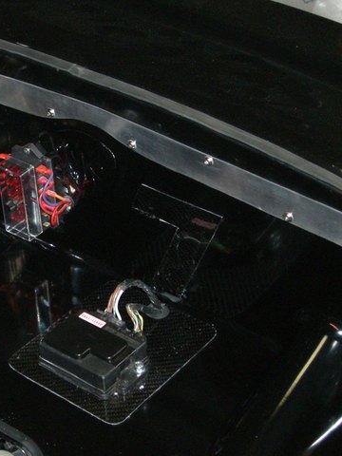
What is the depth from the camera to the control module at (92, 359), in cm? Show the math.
Opposite edges: (50, 327), (125, 371)
Actual span across the line of sight ≈ 9.1 cm
Span in the image = √((125 - 50)² + (371 - 327)²) = 87 px
Focal length ≈ 1390 px
Distance = focal length × actual span / span in the image = 1390 × 9.1 / 87 = 145.4 cm
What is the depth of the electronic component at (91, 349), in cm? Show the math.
Opposite edges: (51, 327), (129, 372)
Actual span across the line of sight ≈ 9.4 cm
Span in the image = √((129 - 51)² + (372 - 327)²) = 90 px
Distance = focal length × actual span / span in the image = 1390 × 9.4 / 90 = 145.2 cm
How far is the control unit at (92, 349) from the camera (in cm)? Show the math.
Opposite edges: (49, 329), (129, 375)
Actual span across the line of sight ≈ 9.6 cm
Span in the image = √((129 - 49)² + (375 - 329)²) = 92 px
Distance = focal length × actual span / span in the image = 1390 × 9.6 / 92 = 145.0 cm
